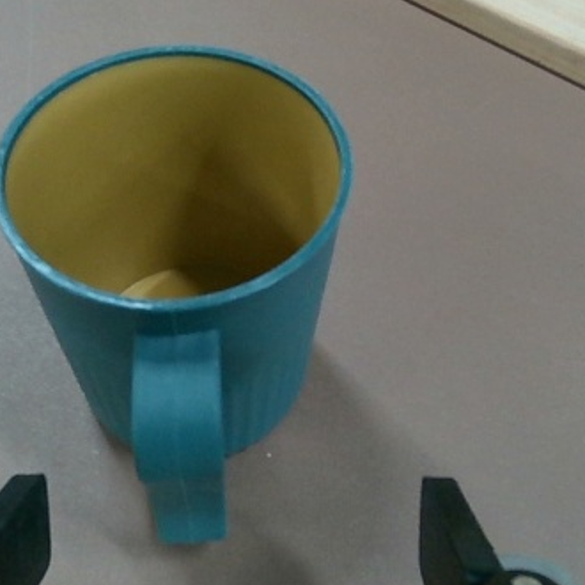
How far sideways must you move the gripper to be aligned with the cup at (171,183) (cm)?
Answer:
Estimate: 2.3 centimeters left.
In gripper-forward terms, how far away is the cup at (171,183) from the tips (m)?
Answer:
0.061 meters forward.
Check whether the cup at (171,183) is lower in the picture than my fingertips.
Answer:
No.
